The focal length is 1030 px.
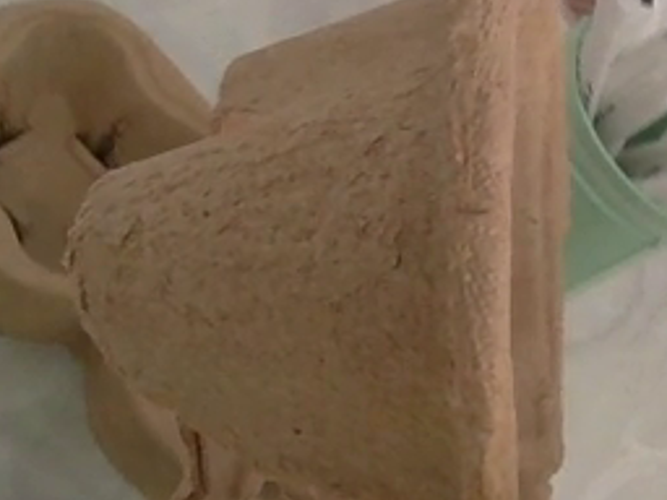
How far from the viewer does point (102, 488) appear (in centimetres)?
42.1

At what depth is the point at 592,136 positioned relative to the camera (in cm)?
39.5

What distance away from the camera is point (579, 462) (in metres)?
0.530

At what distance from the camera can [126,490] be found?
1.391 feet

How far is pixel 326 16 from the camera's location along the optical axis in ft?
1.856

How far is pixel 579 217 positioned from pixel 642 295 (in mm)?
199

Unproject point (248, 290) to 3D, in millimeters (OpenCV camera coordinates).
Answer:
(-9, 5, 117)

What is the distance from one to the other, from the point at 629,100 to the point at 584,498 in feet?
0.766

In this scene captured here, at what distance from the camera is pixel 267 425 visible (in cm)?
12.4

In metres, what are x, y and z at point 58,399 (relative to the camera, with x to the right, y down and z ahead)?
(-0.107, 0.059, 0.427)

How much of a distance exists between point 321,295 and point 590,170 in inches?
12.37

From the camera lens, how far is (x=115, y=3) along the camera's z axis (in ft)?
1.671

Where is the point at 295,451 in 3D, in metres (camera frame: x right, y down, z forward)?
(-0.004, 0.024, 0.123)

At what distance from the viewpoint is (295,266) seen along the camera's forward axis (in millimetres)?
112

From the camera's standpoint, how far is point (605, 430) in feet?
1.791
